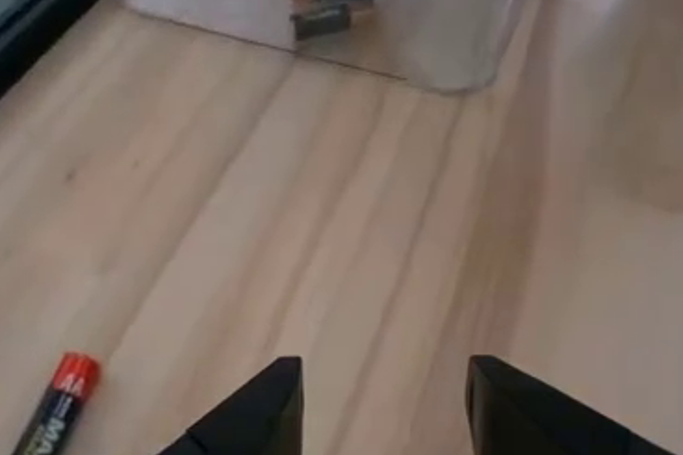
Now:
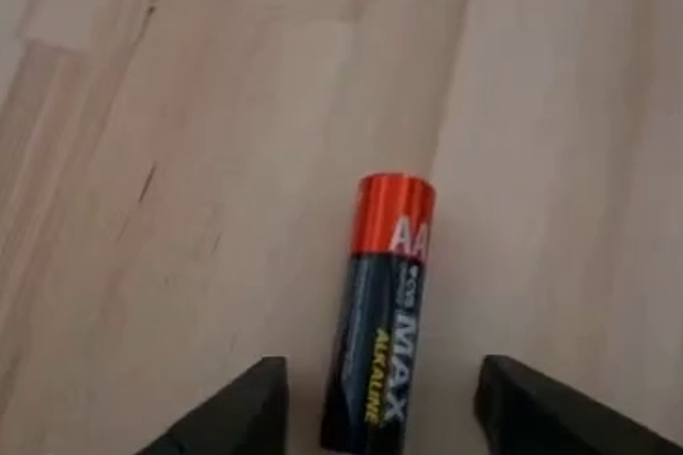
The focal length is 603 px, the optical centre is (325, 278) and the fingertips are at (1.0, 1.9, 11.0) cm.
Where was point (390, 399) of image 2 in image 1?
out of view
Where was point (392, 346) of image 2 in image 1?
[44, 433]
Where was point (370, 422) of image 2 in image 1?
out of view
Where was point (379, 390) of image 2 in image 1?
[30, 453]
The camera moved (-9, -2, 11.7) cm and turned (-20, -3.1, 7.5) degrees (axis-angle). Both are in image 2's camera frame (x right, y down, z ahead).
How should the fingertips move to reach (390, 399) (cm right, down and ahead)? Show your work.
Match in image 1: out of view, so can't triangulate
Estimated depth ≈ 9.3 cm
Right of the camera = (x − centre x) × depth ÷ focal length = (390 − 325) × 9.3 ÷ 603 = 1.0 cm
Down from the camera = (y − centre y) × depth ÷ focal length = (399 − 278) × 9.3 ÷ 603 = 1.9 cm
From the fingertips = (right, down, depth) − fingertips = (1.0, 1.9, 9.3) − (1.0, 1.9, 11.0) = (0.0, 0.0, -1.7) cm
Is that point where the fingertips would close? yes
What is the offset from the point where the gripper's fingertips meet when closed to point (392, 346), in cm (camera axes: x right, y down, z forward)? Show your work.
Match in image 1: (44, 433)
Lens distortion: small
Corrected for the turn = (44, 433) rotated by (20, 3.1, -7.5) degrees = (100, 250)
Parallax in x = 100 − 392 = -292 px
Pixels from centre = 100 − 325 = -225 px
Depth = (focal length × move right − pixels from centre × move ahead) ÷ parallax = (603 × (-9) − (-225) × 11.7) ÷ (-292) = (-5427 − (-2632.5)) ÷ (-292) = -2794.5 ÷ (-292) = 9.6 cm
Right of the camera = (x − centre x) × depth ÷ focal length = (392 − 325) × 9.6 ÷ 603 = 1.1 cm
Down from the camera = (y − centre y) × depth ÷ focal length = (346 − 278) × 9.6 ÷ 603 = 1.1 cm
From the fingertips = (right, down, depth) − fingertips = (1.1, 1.1, 9.6) − (1.0, 1.9, 11.0) = (0.1, -0.8, -1.4) cm
Is that point where the fingertips would close? maybe
